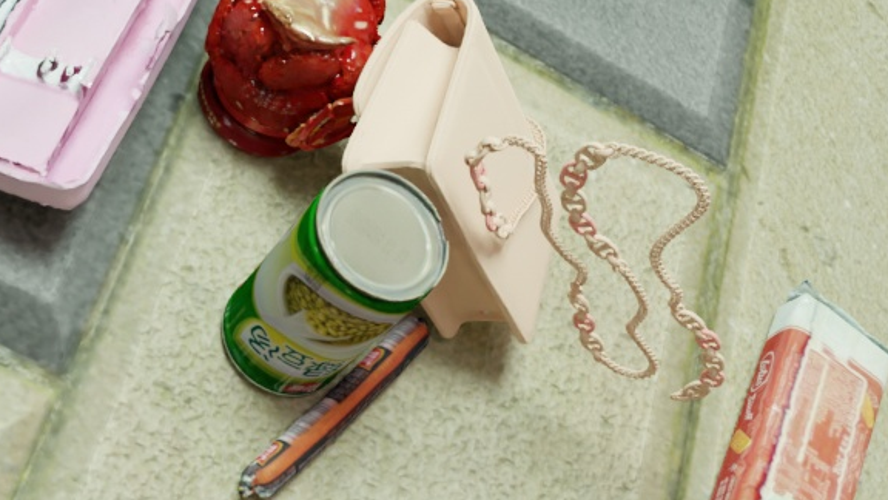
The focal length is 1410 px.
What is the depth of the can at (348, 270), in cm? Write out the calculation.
Edge pixels: (418, 189), (251, 384)
Real span ~ 12.2 cm
Span in the image = sqrt((418 - 251)**2 + (384 - 189)**2) = 257 px
Depth = focal length * real span / span in the image = 1410 * 12.2 / 257 = 66.9 cm
